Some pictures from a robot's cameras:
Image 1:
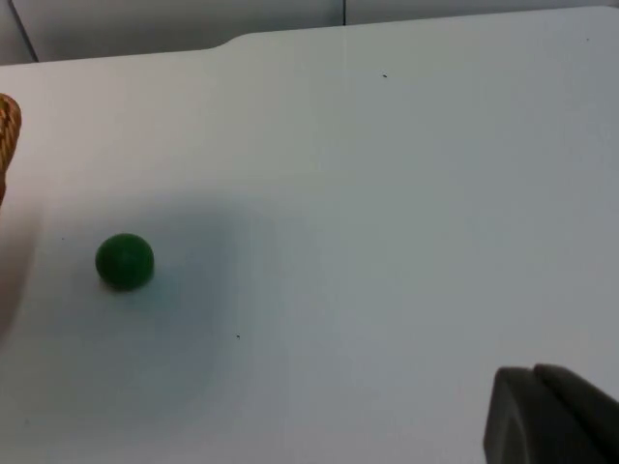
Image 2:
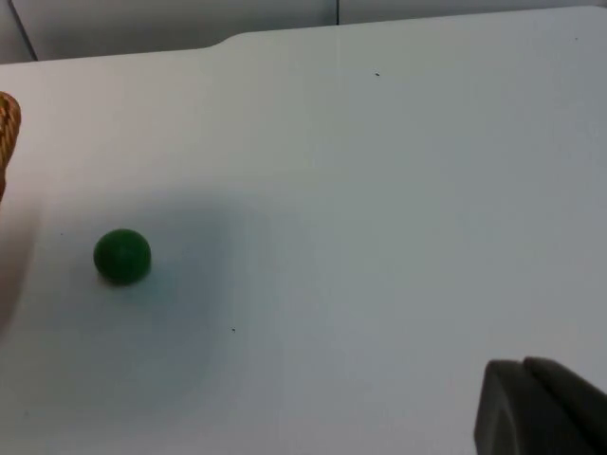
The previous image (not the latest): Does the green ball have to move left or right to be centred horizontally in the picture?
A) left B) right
B

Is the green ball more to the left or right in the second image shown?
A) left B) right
A

